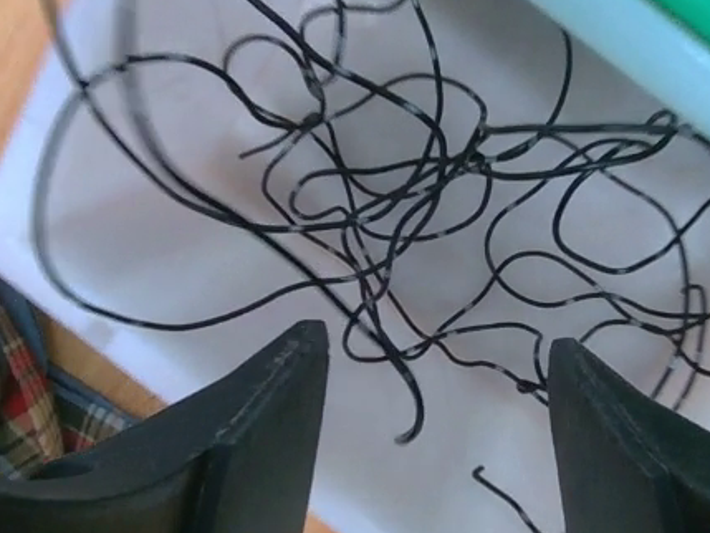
1. the depth at the spot at (63, 484)? Spell it out.
Three inches
2. how far apart the spot at (159, 212) and the spot at (158, 298)
Spell it out.
One inch
3. which is deeper the spot at (159, 212) or the spot at (273, 156)
The spot at (273, 156)
4. Give me the range from the camera to the spot at (502, 194). Spell it out.
Eight inches
5. what depth is the spot at (111, 264) at
Spell it out.
Seven inches
6. What depth would a depth sensor at the camera report for the spot at (158, 298)? Spell it out.
Seven inches
